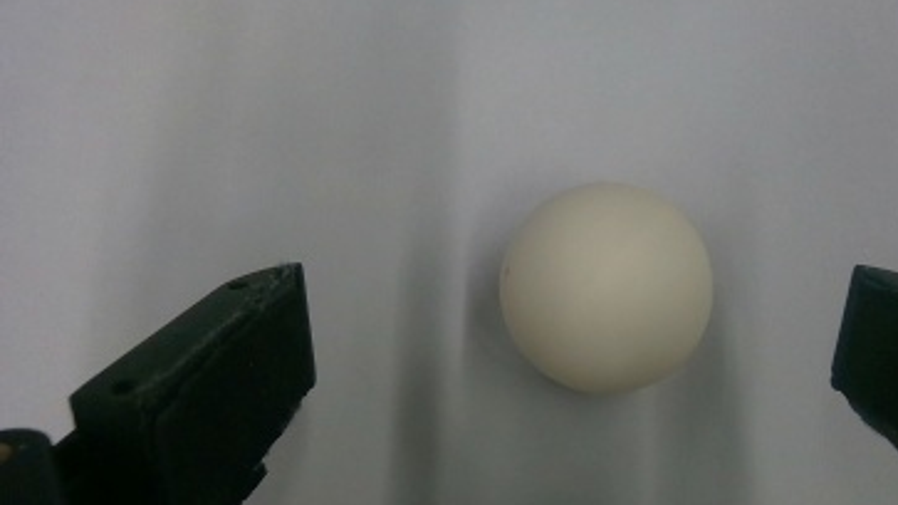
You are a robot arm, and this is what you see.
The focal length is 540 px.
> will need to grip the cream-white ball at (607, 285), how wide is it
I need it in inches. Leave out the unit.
1.5
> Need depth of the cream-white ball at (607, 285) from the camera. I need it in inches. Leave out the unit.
3.4
